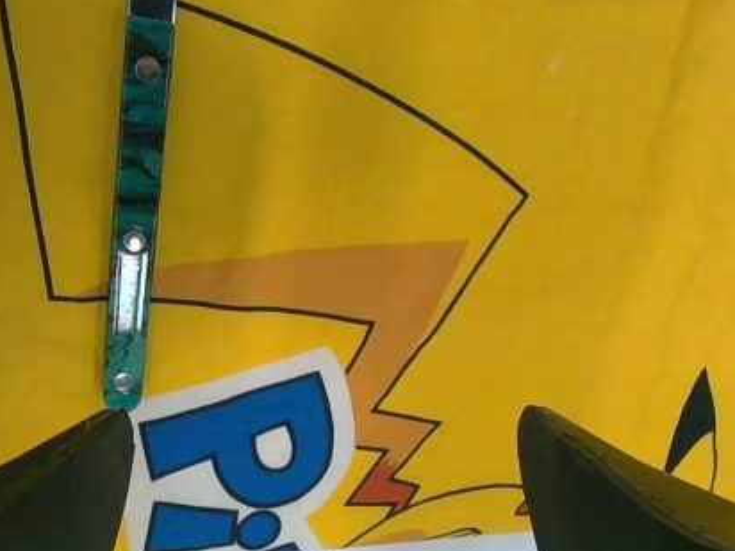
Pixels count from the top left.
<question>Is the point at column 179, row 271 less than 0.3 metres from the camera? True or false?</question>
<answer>True</answer>
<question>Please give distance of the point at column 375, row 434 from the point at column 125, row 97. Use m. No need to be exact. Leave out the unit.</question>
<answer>0.15</answer>
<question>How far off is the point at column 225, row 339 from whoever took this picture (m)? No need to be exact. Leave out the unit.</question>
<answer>0.22</answer>
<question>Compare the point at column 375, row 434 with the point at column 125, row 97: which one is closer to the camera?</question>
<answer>point at column 125, row 97</answer>
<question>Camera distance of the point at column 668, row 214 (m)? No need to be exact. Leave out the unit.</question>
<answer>0.26</answer>
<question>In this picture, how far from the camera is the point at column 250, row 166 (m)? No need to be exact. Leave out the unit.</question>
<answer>0.21</answer>
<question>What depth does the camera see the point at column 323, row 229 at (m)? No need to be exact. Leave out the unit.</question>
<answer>0.22</answer>
